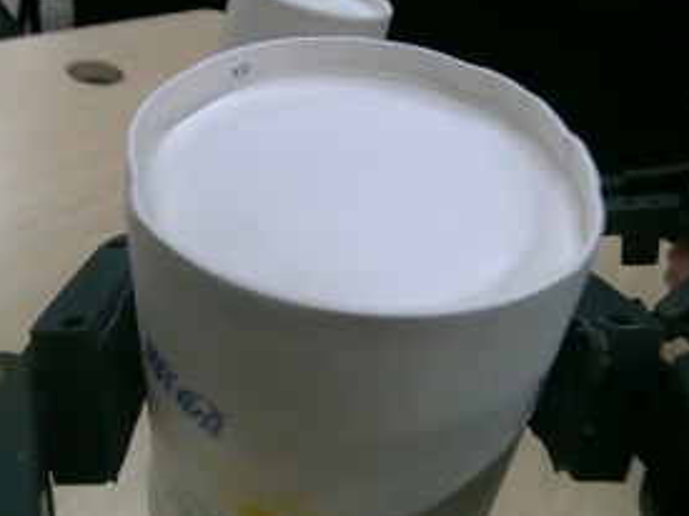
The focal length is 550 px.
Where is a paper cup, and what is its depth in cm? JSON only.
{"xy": [367, 211], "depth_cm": 6.9}
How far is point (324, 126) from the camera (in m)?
0.081
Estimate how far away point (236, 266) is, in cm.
6.1
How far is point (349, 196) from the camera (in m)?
0.071
